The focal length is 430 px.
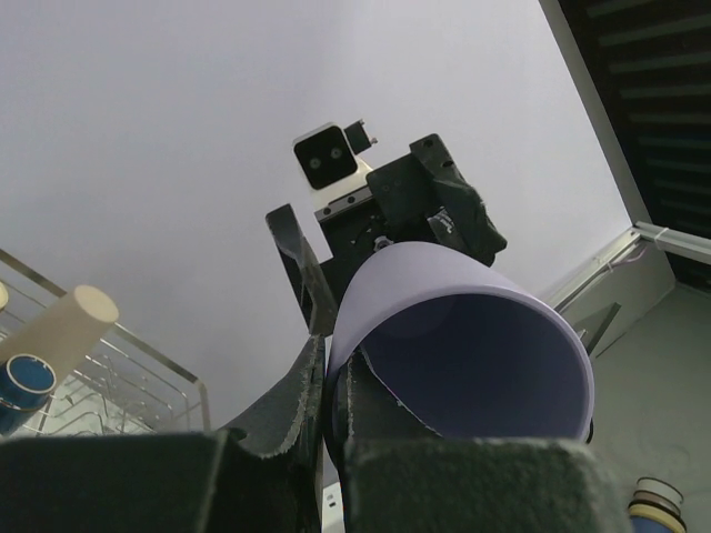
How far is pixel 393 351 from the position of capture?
0.207 metres

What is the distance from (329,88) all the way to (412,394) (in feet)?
1.849

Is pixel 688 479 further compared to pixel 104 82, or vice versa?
pixel 688 479

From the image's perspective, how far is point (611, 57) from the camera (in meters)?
2.097

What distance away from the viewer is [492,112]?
2.321 ft

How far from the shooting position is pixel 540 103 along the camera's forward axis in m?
0.723

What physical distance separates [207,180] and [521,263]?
579 millimetres

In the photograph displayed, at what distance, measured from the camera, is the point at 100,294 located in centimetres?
55.1

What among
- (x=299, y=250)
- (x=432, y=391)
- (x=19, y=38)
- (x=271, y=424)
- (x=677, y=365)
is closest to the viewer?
(x=271, y=424)

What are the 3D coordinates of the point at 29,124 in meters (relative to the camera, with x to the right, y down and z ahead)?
(-0.449, -0.196, 0.577)

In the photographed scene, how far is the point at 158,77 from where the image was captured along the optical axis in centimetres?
59.9

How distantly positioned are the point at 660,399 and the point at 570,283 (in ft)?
8.063

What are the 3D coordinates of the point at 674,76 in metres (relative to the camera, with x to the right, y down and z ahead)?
(1.406, -0.874, 1.929)

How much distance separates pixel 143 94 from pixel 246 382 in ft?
1.632

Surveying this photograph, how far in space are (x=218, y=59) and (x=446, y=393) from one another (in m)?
0.591

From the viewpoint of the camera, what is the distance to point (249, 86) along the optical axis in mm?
619

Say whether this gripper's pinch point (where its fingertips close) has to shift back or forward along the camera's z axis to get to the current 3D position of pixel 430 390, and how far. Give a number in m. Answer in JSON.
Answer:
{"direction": "forward", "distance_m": 0.039}

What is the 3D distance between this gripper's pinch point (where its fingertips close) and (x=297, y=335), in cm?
65.5

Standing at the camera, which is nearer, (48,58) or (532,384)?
(532,384)

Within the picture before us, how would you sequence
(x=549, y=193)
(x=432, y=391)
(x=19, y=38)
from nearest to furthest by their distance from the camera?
(x=432, y=391)
(x=19, y=38)
(x=549, y=193)

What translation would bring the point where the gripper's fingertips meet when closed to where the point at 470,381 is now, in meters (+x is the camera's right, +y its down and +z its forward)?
(0.054, 0.023, 0.036)

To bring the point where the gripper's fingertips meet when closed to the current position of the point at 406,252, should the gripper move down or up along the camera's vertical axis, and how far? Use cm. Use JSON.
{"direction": "up", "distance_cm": 3.1}

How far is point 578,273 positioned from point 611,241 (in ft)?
0.312

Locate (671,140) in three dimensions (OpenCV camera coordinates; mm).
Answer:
(1593, -668, 2208)

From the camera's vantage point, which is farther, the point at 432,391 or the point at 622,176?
the point at 622,176

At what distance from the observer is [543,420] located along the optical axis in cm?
14.8

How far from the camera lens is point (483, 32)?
0.659 meters
